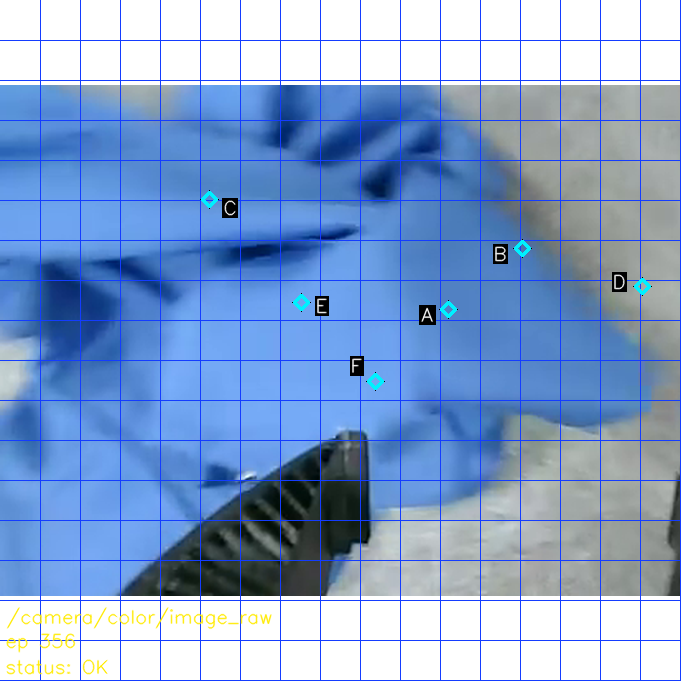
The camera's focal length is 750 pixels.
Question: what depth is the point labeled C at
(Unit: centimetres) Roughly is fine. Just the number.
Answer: 25

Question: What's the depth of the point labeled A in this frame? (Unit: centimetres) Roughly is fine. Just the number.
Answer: 23

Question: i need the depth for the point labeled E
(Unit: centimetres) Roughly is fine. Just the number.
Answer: 25

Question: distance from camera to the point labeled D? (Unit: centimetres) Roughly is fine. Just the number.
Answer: 24

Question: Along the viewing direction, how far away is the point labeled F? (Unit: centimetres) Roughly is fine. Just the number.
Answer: 24

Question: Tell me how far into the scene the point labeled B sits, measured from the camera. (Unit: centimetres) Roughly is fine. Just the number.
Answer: 24

